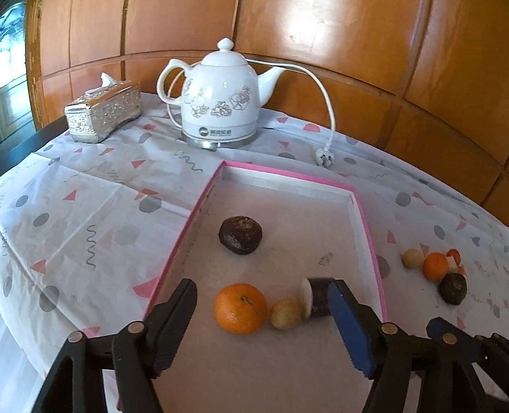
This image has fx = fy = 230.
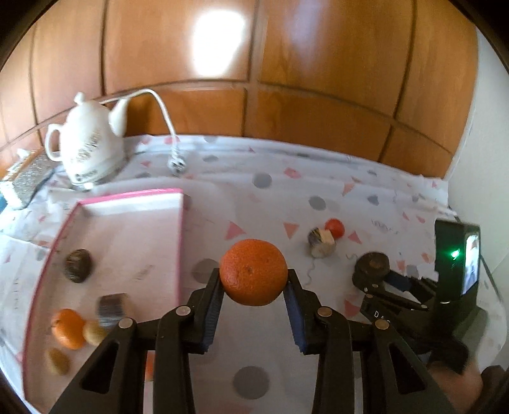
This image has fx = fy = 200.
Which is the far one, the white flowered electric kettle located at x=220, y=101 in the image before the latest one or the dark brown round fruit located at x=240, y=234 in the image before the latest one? the white flowered electric kettle
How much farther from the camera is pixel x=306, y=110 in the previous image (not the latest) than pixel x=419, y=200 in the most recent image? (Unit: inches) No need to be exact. 5 inches
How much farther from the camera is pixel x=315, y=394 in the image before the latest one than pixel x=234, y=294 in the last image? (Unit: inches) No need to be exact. 1 inch
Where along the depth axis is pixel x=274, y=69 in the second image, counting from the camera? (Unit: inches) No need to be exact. roughly 13 inches
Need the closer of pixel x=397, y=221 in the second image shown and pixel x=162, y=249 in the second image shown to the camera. pixel x=162, y=249 in the second image shown
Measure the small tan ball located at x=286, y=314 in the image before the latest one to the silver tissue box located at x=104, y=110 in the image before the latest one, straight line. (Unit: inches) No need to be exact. roughly 20 inches
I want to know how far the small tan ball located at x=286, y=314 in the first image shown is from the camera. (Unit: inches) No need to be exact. roughly 6 inches
